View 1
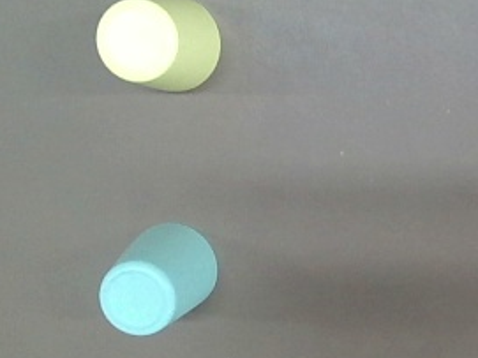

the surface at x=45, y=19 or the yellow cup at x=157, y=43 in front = the yellow cup at x=157, y=43
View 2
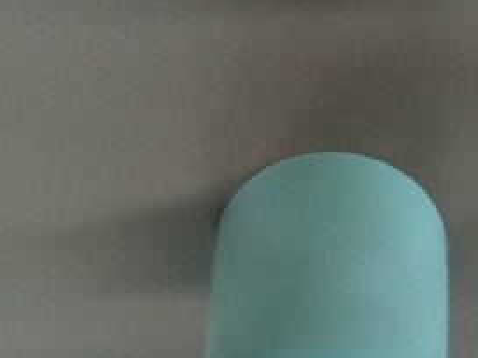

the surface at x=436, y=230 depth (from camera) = 7.9 inches
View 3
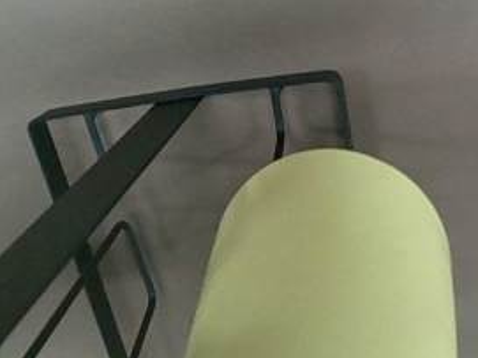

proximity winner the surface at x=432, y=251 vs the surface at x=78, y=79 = the surface at x=432, y=251
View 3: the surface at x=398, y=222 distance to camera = 6.4 inches
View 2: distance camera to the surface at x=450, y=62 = 7.5 inches
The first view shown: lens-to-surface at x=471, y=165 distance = 20.6 inches
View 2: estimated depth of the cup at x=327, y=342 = 5.6 inches
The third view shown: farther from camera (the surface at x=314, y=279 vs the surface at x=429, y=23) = the surface at x=429, y=23
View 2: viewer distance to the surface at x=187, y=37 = 7.8 inches
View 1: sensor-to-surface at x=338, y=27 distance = 20.9 inches
